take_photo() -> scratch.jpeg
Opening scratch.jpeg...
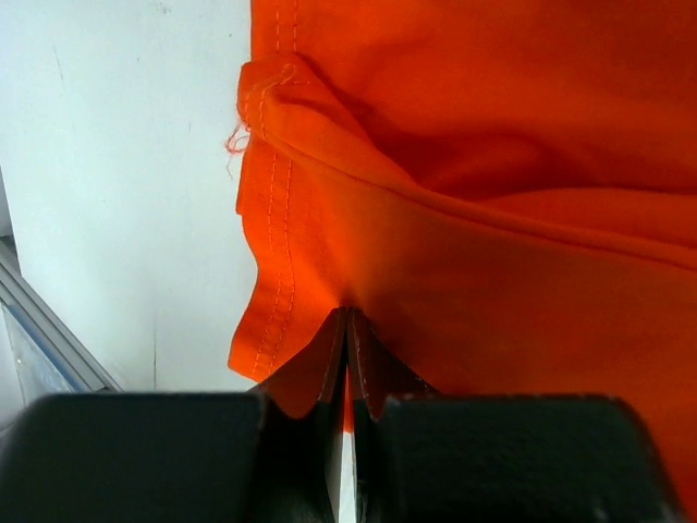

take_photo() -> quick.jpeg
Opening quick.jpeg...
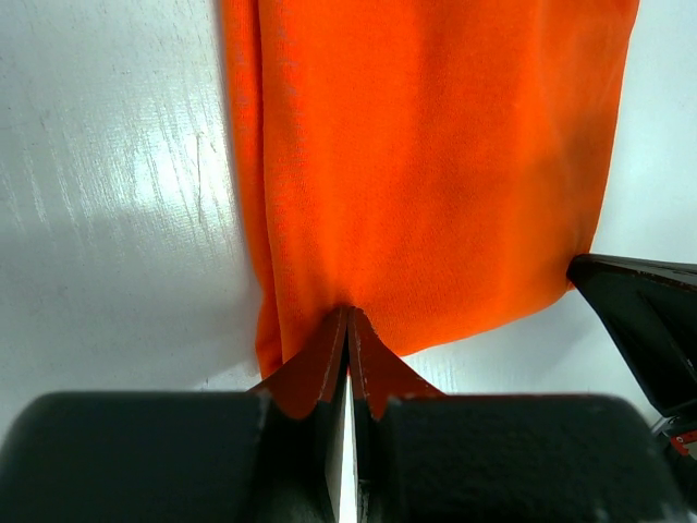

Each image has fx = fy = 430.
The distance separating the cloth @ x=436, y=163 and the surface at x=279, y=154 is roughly 0.060 m.
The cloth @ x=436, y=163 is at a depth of 0.152 m.
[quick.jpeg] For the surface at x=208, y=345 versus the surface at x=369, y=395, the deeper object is the surface at x=208, y=345.
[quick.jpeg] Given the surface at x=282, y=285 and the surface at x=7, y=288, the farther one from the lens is the surface at x=282, y=285.
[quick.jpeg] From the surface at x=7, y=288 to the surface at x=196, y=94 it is 0.064 m.
